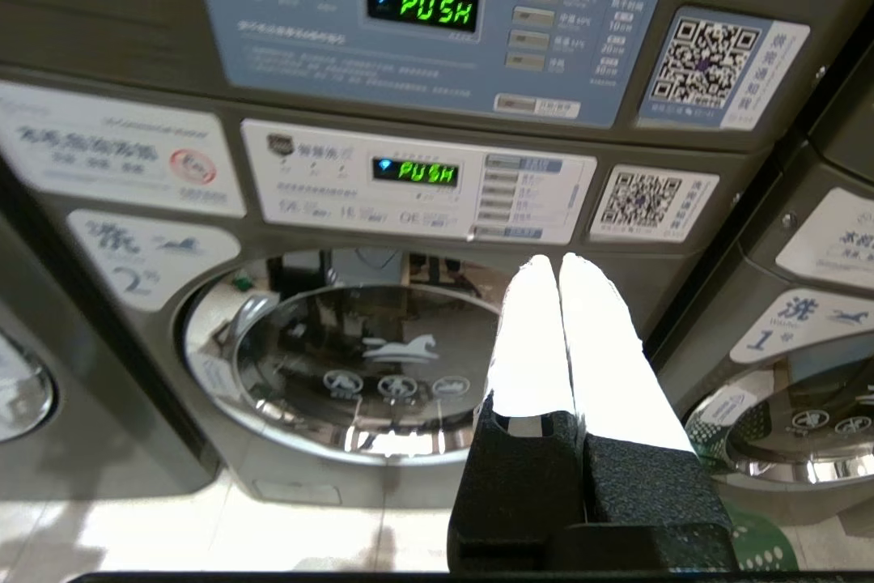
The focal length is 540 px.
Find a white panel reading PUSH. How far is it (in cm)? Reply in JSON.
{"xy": [417, 172], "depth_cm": 43.6}
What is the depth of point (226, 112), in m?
0.39
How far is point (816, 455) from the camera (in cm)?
95.5
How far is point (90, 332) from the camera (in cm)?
68.1
